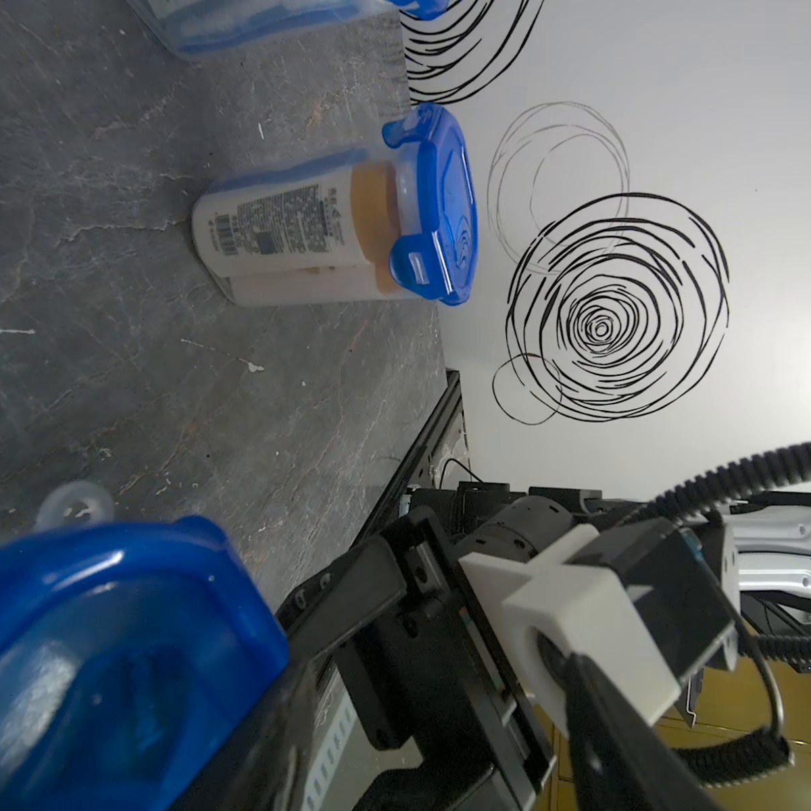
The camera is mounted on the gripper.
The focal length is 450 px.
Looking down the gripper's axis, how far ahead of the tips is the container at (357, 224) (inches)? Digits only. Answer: 6.8
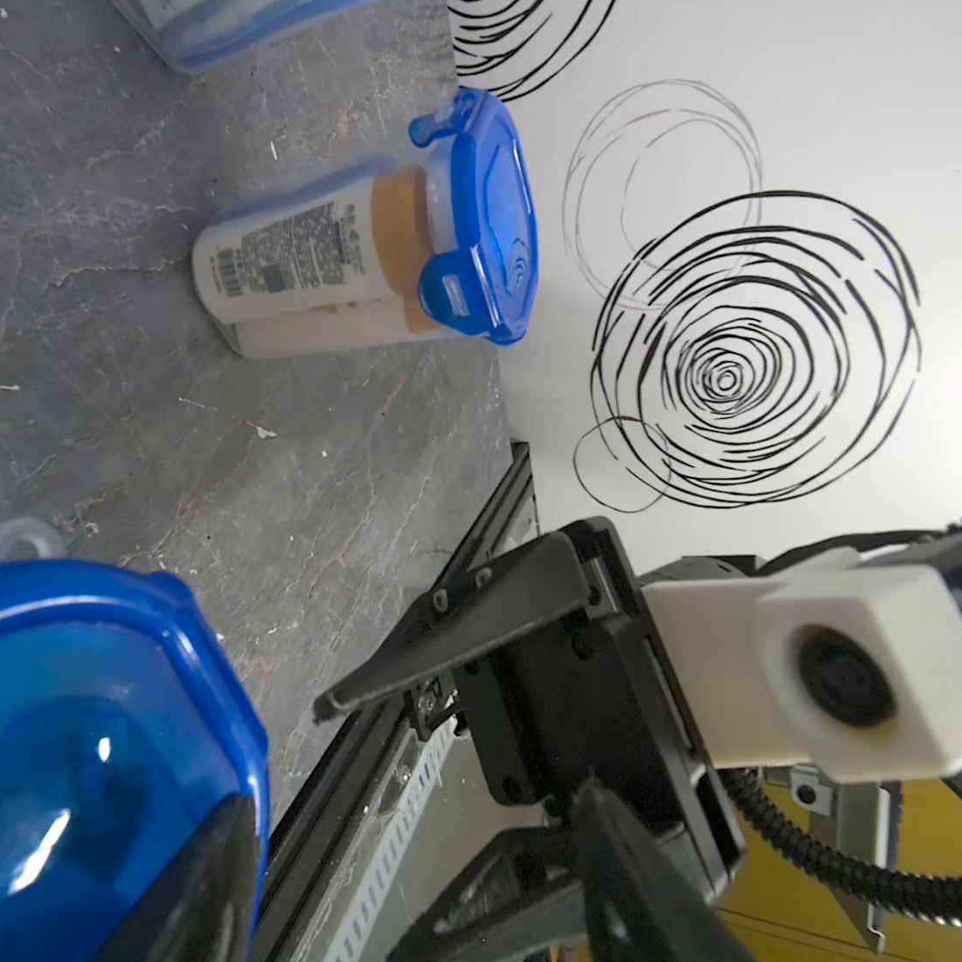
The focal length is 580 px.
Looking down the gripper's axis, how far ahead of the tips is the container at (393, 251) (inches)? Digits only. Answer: 6.9
